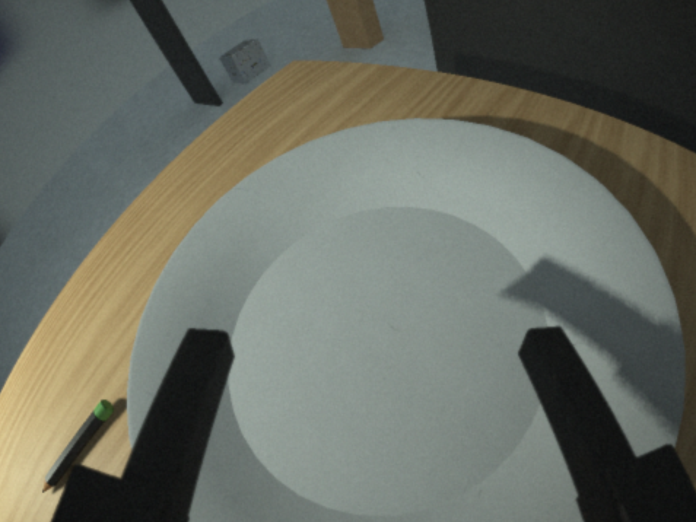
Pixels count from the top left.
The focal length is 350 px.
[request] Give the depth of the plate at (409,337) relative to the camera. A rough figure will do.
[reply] 0.13m
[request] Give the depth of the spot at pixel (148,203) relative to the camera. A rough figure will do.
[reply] 0.26m
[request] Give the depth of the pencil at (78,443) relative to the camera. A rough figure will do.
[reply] 0.14m
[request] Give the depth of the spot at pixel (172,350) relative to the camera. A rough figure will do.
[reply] 0.15m
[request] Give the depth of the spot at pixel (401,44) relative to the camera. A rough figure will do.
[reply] 1.78m
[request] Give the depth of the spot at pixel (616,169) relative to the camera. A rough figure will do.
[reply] 0.15m
